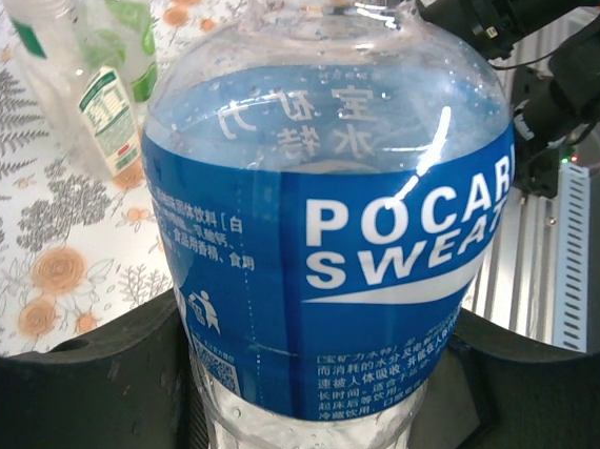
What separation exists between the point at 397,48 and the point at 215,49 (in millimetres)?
30

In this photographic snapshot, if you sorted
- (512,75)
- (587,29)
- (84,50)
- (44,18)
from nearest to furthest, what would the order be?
(44,18), (84,50), (587,29), (512,75)

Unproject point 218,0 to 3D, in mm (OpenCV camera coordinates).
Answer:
(-101, -279, 505)

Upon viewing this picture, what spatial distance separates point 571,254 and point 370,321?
0.51 metres

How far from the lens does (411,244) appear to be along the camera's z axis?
0.06 m

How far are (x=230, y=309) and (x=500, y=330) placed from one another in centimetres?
5.8

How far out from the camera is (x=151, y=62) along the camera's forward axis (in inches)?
15.06

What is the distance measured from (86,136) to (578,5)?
1.170ft

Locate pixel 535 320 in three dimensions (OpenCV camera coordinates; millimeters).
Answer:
(249, 101, 432)

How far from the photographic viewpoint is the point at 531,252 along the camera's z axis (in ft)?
1.52

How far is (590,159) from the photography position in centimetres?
53.6

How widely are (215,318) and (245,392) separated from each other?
0.060 feet

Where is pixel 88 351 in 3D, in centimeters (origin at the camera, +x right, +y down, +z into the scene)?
(-3.6, 2.2, 7.0)

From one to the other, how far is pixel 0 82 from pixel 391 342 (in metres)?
0.49

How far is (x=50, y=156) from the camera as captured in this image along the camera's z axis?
391 millimetres

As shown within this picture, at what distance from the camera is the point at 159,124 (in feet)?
0.20

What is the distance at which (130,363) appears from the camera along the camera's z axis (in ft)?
0.22

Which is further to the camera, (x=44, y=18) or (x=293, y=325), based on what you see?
(x=44, y=18)

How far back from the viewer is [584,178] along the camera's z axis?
52.1 cm

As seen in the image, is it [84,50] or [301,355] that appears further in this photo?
[84,50]

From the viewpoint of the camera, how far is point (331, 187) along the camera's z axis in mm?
52

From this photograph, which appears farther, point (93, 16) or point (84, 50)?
point (93, 16)

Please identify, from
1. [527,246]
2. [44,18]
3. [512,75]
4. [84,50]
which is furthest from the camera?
[512,75]
